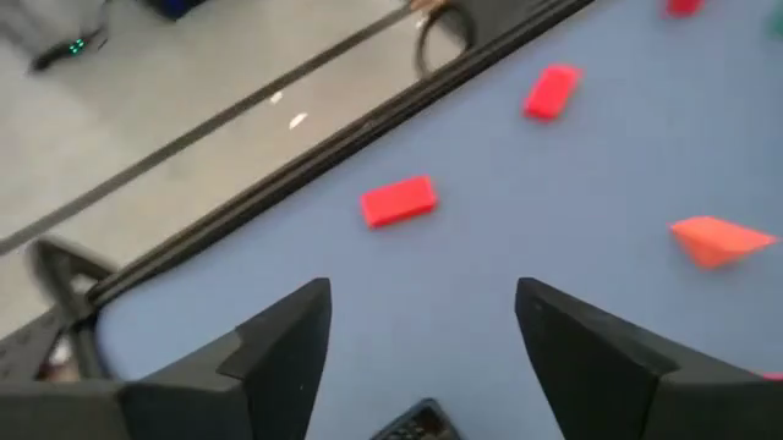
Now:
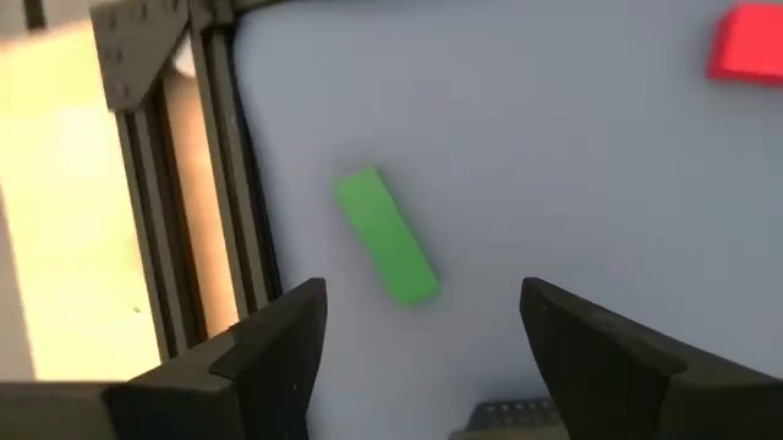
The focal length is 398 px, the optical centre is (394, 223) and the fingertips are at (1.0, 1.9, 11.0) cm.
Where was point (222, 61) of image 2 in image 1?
[86, 342]
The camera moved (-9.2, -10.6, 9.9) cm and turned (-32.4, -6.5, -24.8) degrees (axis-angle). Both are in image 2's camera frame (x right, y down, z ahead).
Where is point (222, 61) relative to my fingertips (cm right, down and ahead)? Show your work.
Same point in image 1: (86, 342)
Lens distortion: small
Without the rotation = (86, 342) rotated by (32.4, 6.5, 24.8) degrees = (158, -17)
Shift in y = -17 − 61 = -78 px
Pixels from centre = -17 − 223 = -240 px
Depth = (focal length × move down − pixels from centre × move ahead) ÷ shift = (398 × (-10.6) − (-240) × 9.9) ÷ (-78) = (-4218.8 − (-2376)) ÷ (-78) = -1842.8 ÷ (-78) = 23.6 cm
Right of the camera ≈ -10.4 cm
Down from the camera ≈ -9.7 cm
From the fingertips = (right, down, depth) − fingertips = (-10.4, -9.7, 23.6) − (1.0, 1.9, 11.0) = (-11.4, -11.6, 12.6) cm
Between the fingers? no
